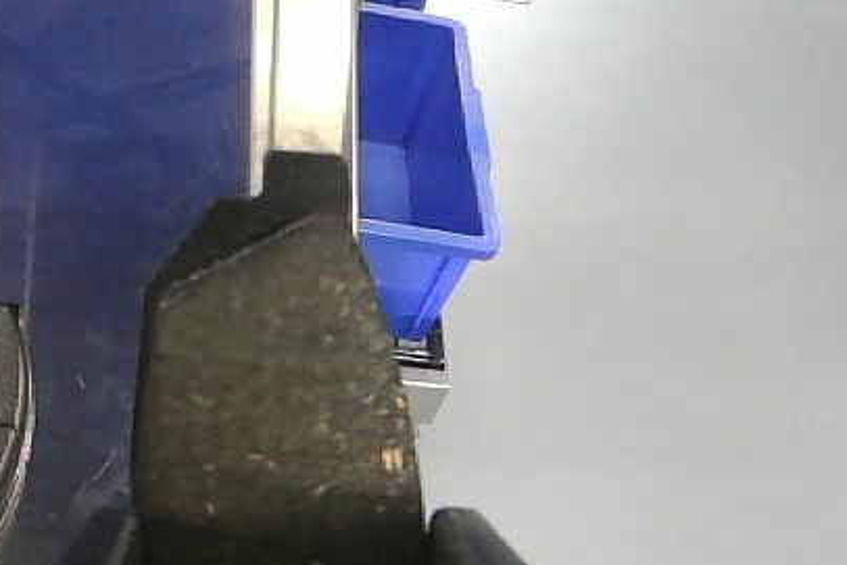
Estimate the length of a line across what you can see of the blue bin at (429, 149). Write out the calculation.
Physical span ≈ 35.9 cm
Edges: (429, 15), (429, 330)
Span in the image = 330 - 15 = 315 px
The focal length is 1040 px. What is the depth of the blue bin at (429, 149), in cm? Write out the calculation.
Distance = focal length × physical span / span in the image = 1040 × 35.9 / 315 = 118.5 cm
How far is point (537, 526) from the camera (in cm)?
120.3
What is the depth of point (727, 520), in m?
1.218
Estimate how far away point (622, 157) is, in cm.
156.6
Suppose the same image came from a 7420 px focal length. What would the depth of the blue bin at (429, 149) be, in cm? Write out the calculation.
Distance = focal length × physical span / span in the image = 7420 × 35.9 / 315 = 845.6 cm
